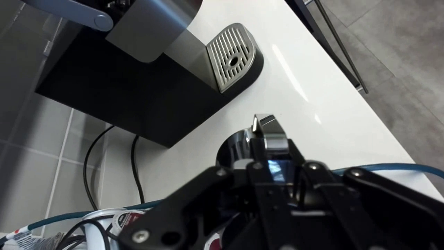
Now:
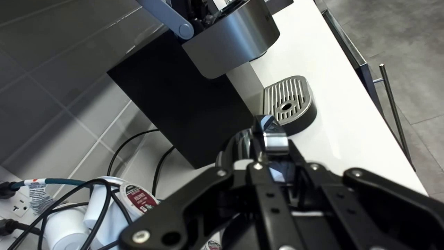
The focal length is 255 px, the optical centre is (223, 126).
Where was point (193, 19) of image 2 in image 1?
[106, 6]
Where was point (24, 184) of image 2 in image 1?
[7, 238]
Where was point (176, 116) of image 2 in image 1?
[130, 109]
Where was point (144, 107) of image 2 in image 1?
[93, 111]
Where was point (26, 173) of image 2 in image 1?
[4, 223]
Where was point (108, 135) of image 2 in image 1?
[67, 149]
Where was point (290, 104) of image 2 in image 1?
[236, 57]
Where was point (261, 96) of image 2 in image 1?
[205, 55]
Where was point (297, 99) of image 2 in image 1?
[241, 51]
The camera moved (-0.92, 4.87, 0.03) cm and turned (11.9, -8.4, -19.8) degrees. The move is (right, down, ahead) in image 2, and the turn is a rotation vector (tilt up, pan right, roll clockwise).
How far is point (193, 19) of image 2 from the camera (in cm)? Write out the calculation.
Same point in image 1: (106, 6)
Lens distortion: small
Without the rotation = (106, 6) rotated by (-11.9, 8.4, 19.8) degrees = (188, 46)
Shift in y = 46 - 19 = 27 px
Pixels from centre = 46 - 126 = -80 px
Depth = (focal length * move down - pixels from centre * move ahead) / shift = (255 * 4.87 - (-80) * 0.03) / 27 = (1241.85 - (-2.4)) / 27 = 1244.25 / 27 = 46.1 cm
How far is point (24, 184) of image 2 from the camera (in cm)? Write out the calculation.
Same point in image 1: (7, 238)
Lens distortion: small
Without the rotation = (7, 238) rotated by (-11.9, 8.4, 19.8) degrees = (18, 214)
Shift in y = 214 - 184 = 30 px
Pixels from centre = 214 - 126 = 88 px
Depth = (focal length * move down - pixels from centre * move ahead) / shift = (255 * 4.87 - 88 * 0.03) / 30 = (1241.85 - 2.64) / 30 = 1239.21 / 30 = 41.3 cm
